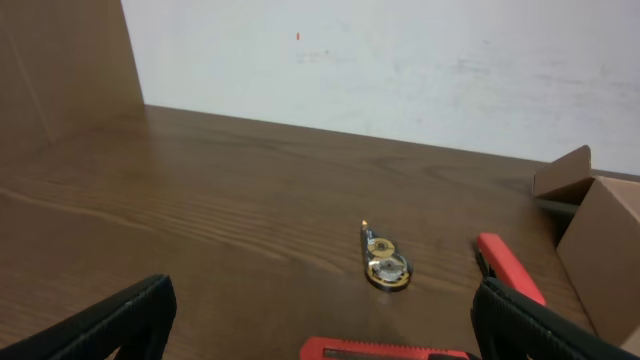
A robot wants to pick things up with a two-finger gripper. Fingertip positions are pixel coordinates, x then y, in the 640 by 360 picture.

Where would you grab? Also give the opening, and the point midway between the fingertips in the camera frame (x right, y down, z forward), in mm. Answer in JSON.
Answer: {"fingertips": [[351, 272], [400, 248]], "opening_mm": 67, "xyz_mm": [57, 83, 340]}

